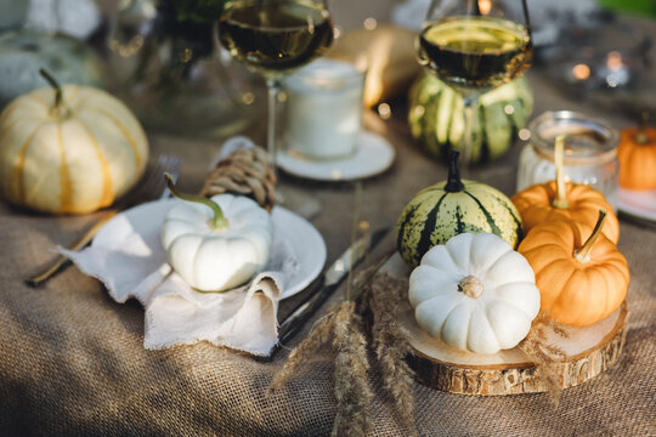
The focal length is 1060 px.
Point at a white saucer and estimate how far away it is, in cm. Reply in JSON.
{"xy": [282, 228], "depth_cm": 81.5}
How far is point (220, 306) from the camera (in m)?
0.734
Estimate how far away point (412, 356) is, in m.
0.696
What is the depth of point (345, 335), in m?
0.692
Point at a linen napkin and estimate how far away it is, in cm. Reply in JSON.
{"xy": [176, 299], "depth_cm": 73.5}
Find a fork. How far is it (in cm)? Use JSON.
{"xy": [131, 199], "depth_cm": 87.6}
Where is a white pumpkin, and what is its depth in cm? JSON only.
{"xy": [475, 294], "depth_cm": 67.6}
